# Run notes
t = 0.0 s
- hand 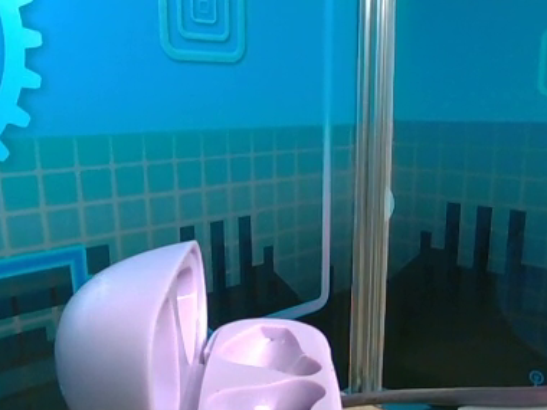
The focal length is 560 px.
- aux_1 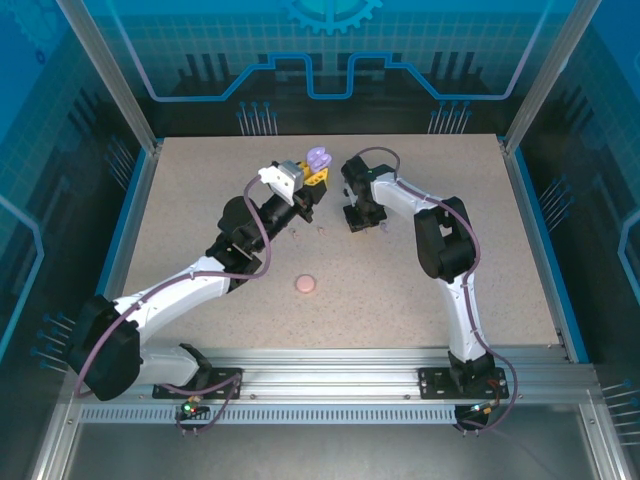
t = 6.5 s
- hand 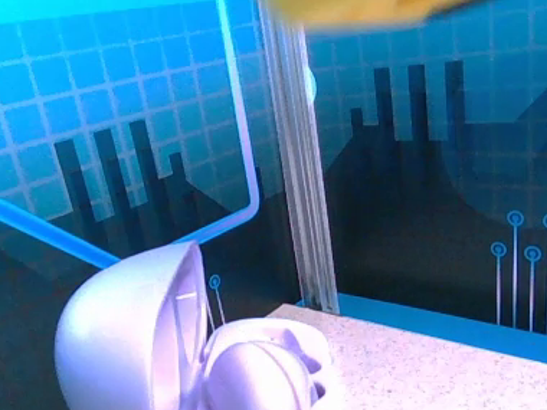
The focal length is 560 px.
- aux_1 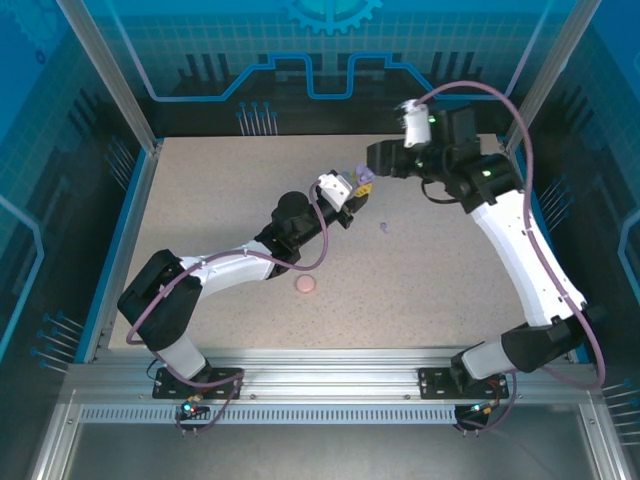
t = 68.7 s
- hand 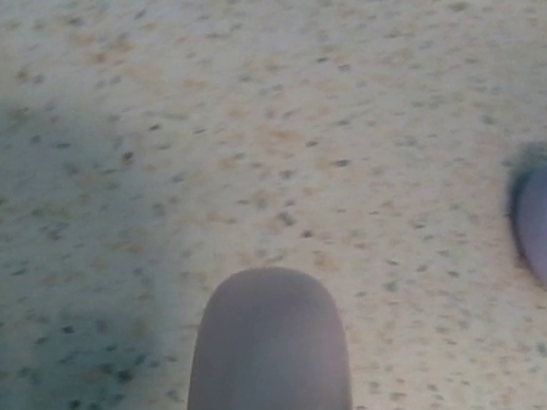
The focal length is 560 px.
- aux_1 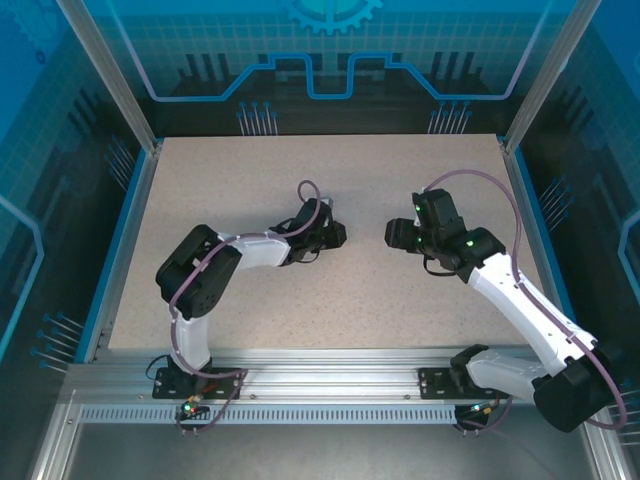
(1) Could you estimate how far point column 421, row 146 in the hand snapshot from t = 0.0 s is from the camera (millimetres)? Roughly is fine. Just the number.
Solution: 785
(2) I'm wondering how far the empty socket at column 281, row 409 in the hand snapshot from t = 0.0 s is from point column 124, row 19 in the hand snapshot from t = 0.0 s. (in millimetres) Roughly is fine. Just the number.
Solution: 557
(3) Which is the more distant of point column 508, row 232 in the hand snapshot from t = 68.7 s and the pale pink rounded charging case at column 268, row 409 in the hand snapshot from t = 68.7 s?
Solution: point column 508, row 232 in the hand snapshot from t = 68.7 s
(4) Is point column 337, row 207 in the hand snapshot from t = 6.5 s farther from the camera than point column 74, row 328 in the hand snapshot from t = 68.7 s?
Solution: Yep
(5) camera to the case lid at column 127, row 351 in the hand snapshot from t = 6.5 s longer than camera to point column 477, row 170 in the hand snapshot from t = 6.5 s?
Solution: Nope
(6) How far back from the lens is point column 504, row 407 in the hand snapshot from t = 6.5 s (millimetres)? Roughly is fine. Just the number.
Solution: 511
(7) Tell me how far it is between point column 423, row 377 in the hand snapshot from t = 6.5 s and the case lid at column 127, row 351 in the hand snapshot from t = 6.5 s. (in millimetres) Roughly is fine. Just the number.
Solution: 566
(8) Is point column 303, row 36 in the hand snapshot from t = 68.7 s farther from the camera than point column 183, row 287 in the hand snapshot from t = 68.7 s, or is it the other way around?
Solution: point column 303, row 36 in the hand snapshot from t = 68.7 s
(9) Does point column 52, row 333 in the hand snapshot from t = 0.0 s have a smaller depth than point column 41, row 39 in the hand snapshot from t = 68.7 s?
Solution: Nope
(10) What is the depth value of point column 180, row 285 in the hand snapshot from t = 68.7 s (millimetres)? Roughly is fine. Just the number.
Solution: 131
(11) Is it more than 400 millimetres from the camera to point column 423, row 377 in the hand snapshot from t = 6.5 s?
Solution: Yep
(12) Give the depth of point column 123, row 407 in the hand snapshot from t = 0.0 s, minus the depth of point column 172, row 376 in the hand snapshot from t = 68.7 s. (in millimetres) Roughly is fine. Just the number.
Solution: -66
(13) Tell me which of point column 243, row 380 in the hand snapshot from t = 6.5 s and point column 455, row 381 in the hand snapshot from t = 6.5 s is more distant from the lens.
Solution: point column 455, row 381 in the hand snapshot from t = 6.5 s
